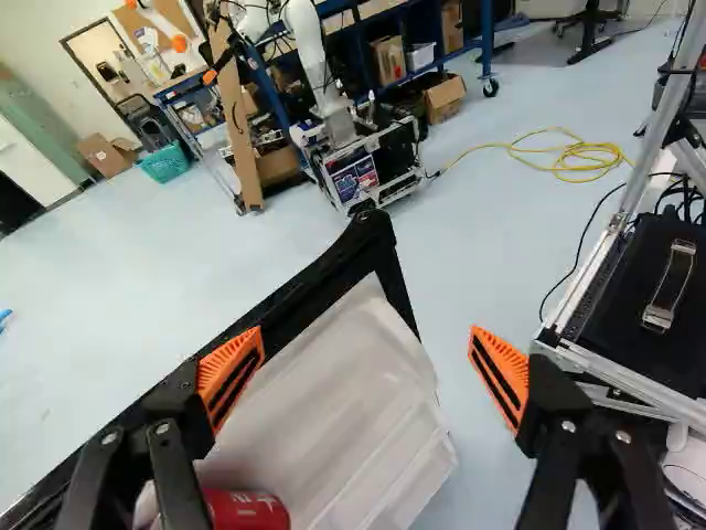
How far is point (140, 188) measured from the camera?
378.3 cm

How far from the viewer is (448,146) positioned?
1932 mm

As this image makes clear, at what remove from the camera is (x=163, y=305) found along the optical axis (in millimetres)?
1668

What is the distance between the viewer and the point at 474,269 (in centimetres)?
115.4

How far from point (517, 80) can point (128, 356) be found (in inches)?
141.83

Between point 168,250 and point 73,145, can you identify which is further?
point 73,145

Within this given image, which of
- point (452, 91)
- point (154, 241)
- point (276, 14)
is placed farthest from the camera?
point (154, 241)

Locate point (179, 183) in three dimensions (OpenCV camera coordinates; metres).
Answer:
(-2.331, -1.157, 3.317)

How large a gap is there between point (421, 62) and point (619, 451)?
101.64 inches

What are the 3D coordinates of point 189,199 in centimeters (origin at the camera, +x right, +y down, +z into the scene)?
(-187.6, -81.8, 282.7)

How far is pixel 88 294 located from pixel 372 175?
2.44m

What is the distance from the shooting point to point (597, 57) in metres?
2.22

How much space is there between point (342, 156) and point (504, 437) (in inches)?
51.72

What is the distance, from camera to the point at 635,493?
0.261 feet

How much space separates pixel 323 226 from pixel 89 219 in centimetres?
403.6

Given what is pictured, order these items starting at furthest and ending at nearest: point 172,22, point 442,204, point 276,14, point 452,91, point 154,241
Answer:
point 172,22 → point 154,241 → point 452,91 → point 442,204 → point 276,14

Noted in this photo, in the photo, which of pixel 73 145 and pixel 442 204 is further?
pixel 73 145

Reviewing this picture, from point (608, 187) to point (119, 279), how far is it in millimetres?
3262

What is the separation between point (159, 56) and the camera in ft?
11.52

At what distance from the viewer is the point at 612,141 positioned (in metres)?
1.45

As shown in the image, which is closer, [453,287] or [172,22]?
[453,287]

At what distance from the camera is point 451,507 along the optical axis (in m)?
0.67

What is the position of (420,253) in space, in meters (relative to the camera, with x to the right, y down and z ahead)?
(0.286, -0.109, 1.314)
